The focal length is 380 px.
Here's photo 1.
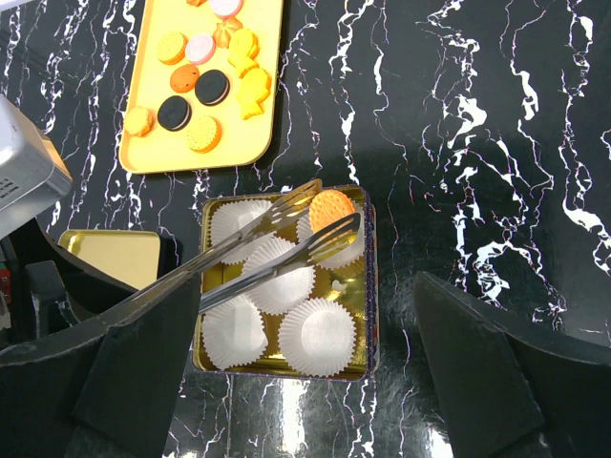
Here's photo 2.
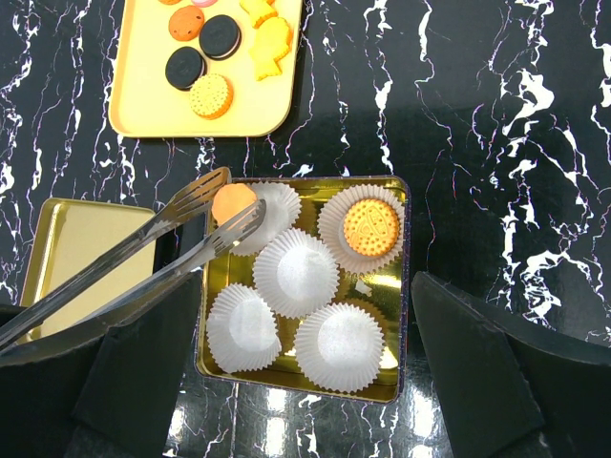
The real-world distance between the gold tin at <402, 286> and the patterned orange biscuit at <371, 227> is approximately 6.5 centimetres.
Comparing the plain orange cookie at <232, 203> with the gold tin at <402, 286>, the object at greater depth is the plain orange cookie.
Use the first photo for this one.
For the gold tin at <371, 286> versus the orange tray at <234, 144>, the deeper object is the orange tray.
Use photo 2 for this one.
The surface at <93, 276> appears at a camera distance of 24.3 centimetres.
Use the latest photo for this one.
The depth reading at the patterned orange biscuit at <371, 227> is 31.5 centimetres.
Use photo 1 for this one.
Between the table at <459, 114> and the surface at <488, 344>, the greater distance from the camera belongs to the table at <459, 114>.
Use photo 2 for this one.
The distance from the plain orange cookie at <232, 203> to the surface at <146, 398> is 22.4 centimetres.
